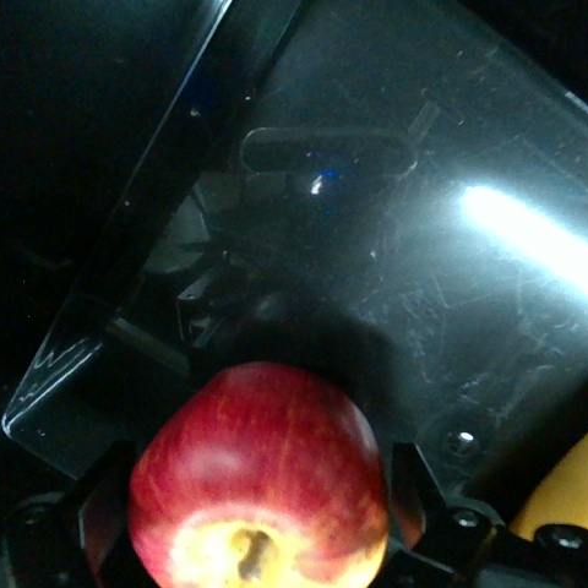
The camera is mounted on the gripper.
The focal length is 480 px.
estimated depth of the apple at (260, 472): 11.5 centimetres
